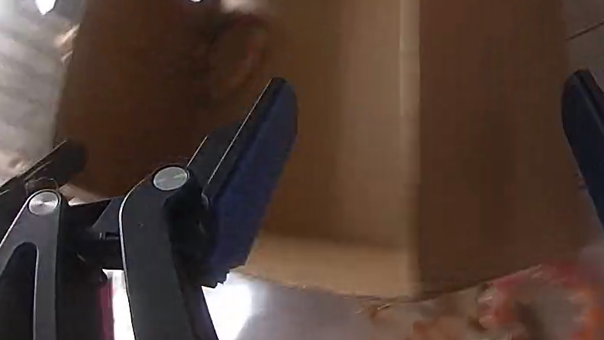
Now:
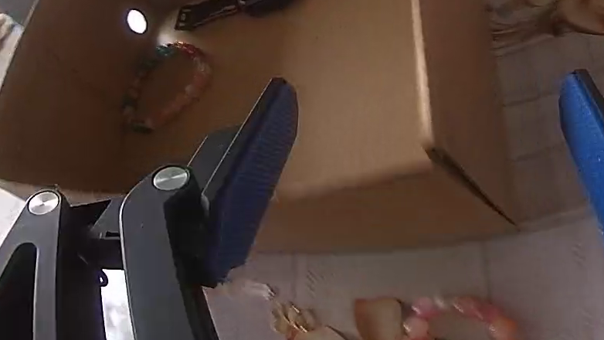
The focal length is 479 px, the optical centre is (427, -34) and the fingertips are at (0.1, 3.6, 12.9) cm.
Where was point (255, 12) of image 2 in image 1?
out of view
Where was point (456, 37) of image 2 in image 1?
out of view
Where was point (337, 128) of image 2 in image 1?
[386, 98]
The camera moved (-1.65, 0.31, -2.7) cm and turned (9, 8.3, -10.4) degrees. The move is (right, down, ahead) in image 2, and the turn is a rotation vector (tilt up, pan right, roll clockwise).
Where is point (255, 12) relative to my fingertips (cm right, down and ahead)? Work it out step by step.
In image 1: out of view, so can't triangulate
Depth ≈ 34.1 cm
Right of the camera ≈ -12.9 cm
Down from the camera ≈ 3.5 cm
From the fingertips = (right, down, depth) − fingertips = (-12.9, 3.5, 34.1) − (0.1, 3.6, 12.9) = (-13.0, -0.1, 21.2) cm
Between the fingers? no
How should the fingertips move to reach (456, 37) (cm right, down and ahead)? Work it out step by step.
In image 1: out of view, so can't triangulate
Depth ≈ 17.2 cm
Right of the camera = (x − centre x) × depth / focal length = (456 − 427) × 17.2 / 479 = 1.0 cm
Down from the camera = (y − centre y) × depth / focal length = (37 − (-34)) × 17.2 / 479 = 2.5 cm
From the fingertips = (right, down, depth) − fingertips = (1.0, 2.5, 17.2) − (0.1, 3.6, 12.9) = (0.9, -1.1, 4.3) cm
Between the fingers? no
